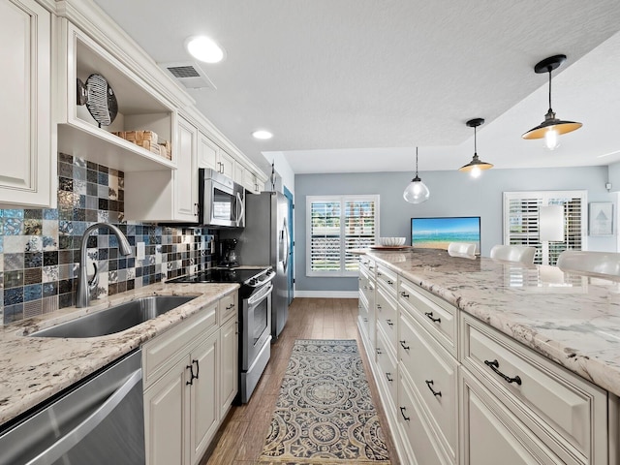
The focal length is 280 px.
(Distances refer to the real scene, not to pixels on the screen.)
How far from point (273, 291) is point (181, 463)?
1950 mm

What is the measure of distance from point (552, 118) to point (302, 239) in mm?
4443

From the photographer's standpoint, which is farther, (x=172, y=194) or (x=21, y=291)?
(x=172, y=194)

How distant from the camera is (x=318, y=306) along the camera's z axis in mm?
5027

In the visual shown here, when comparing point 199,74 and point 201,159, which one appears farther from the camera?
point 201,159

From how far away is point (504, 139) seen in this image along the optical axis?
380 centimetres

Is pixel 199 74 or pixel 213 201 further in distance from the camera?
pixel 213 201

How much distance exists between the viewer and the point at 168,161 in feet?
5.52

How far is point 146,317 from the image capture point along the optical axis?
166 cm

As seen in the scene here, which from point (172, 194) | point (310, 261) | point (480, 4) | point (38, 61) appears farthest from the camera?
point (310, 261)

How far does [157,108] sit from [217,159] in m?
0.82

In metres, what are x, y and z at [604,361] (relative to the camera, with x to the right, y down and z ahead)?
(0.45, 0.20, 0.42)

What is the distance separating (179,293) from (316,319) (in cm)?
283

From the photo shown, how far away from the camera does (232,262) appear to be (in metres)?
3.11

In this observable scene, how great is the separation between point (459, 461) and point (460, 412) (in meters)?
0.16

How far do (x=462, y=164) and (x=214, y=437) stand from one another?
5.45 metres

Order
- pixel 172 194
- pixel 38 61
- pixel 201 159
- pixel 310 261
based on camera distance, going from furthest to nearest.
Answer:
pixel 310 261, pixel 201 159, pixel 172 194, pixel 38 61

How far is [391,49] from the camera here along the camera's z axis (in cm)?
143

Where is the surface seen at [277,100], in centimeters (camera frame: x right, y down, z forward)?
(-23, -95, 198)

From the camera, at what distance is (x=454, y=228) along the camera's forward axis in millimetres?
5523

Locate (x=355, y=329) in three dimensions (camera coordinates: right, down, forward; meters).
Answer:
(0.61, 1.31, 3.71)

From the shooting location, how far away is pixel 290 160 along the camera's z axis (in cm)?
482

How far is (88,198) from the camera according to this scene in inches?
60.0
